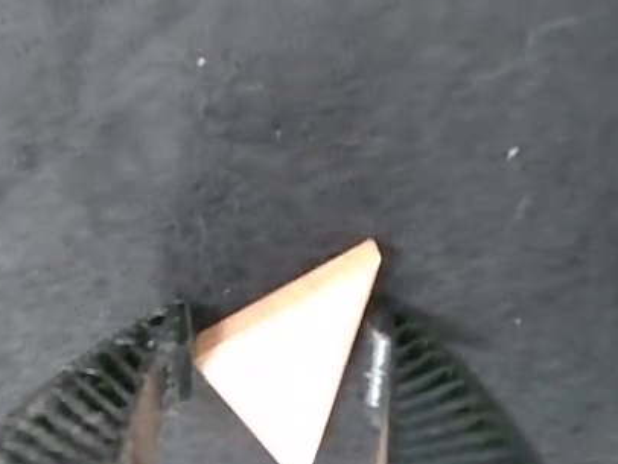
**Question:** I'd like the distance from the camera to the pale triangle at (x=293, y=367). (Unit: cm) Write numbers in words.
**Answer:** eleven centimetres

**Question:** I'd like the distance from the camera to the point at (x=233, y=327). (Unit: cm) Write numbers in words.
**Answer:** eleven centimetres

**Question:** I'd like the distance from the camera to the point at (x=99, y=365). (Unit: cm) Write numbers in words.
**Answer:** ten centimetres

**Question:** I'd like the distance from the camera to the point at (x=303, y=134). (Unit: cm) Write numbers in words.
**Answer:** ten centimetres

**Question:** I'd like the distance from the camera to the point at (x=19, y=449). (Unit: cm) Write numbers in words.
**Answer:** nine centimetres

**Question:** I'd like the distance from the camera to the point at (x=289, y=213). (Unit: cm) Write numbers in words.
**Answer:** eleven centimetres

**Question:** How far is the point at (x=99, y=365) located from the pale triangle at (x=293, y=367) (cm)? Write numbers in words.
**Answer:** three centimetres

